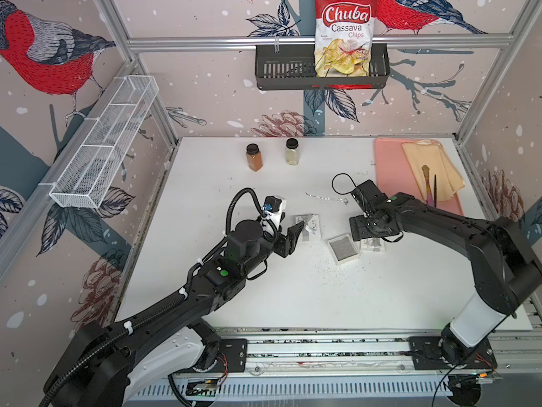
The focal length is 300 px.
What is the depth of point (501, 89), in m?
1.025
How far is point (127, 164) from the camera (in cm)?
98.1
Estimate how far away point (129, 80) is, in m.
0.919
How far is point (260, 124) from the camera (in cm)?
122.9
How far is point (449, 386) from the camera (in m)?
0.706
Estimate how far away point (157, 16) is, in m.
0.898
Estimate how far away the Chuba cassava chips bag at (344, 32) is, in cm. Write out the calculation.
Opposite edges: (315, 32), (372, 32)
Physical size ~ 16.2 cm
Apparent size = 372 - 315 = 57 px
Depth = focal length * physical size / apparent size = 300 * 16.2 / 57 = 85.3 cm
